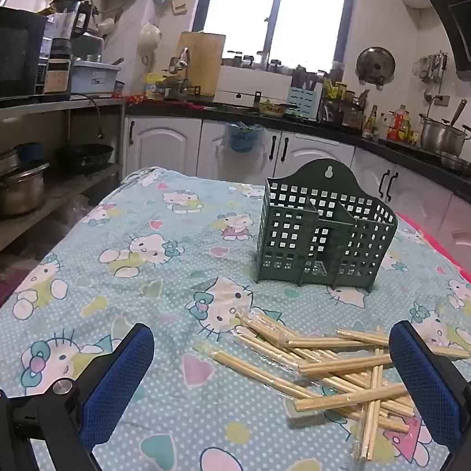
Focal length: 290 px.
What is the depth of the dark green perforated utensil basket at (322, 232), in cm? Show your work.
Real size ≈ 17.6 cm
Edge pixels: (322, 283), (335, 160)
Size in pixels = √((335 − 322)² + (283 − 160)²) = 124 px
Distance = focal length × real size / size in pixels = 290 × 17.6 / 124 = 41.2 cm
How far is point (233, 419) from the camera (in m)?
0.20
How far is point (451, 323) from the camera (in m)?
0.36
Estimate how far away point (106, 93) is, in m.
1.09
